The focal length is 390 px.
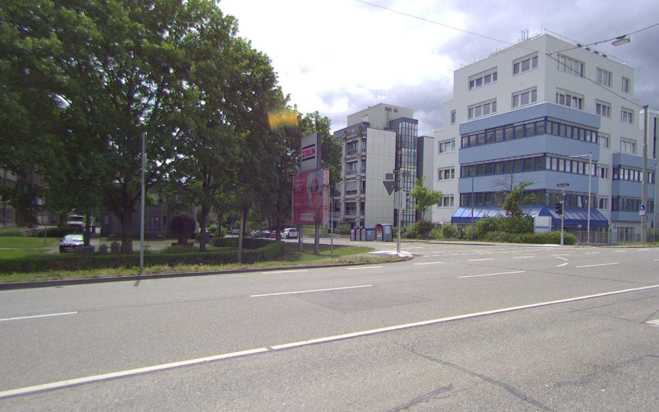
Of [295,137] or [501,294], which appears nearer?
[501,294]

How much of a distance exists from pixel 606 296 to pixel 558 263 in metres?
6.61

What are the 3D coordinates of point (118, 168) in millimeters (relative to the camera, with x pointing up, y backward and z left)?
(1513, -15991, 8760)

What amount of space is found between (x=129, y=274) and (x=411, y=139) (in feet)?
224

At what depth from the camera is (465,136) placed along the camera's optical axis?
167 feet

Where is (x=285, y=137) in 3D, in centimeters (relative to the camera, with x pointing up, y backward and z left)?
(488, -2896, 322)

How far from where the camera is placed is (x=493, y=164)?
4770 centimetres

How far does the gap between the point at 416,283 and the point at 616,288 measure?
4230mm

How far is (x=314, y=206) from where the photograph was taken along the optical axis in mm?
22332

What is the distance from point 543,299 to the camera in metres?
7.40

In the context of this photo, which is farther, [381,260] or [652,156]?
[652,156]

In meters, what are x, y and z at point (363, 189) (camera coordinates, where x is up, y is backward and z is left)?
(2.79, -67.89, -5.86)

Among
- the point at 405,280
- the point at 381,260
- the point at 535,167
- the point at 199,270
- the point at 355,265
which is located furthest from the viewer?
the point at 535,167

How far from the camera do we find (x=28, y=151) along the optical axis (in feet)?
43.1

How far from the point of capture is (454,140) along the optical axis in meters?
53.4

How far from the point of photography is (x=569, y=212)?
1695 inches

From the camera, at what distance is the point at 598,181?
4927 centimetres

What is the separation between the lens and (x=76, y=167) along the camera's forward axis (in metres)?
15.3

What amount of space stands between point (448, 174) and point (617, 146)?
2118 centimetres

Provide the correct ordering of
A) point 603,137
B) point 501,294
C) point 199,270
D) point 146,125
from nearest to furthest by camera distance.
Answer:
point 501,294 < point 199,270 < point 146,125 < point 603,137

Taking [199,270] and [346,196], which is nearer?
[199,270]

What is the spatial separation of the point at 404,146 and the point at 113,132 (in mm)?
61097

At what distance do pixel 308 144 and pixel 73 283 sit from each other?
637 inches
